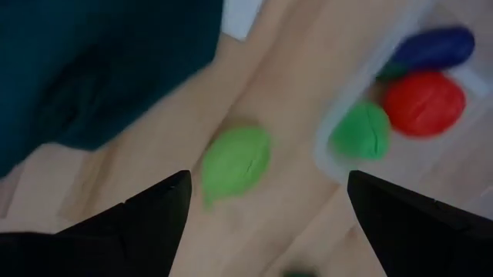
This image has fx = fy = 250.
| forward distance from the jaw tips along the gripper's axis to the red ball | 85 mm |
| forward distance from the jaw tips along the gripper's axis to the teal cloth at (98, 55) | 88 mm |
| fingertip centering move for the teal cloth | Left by 117 mm / up by 53 mm |
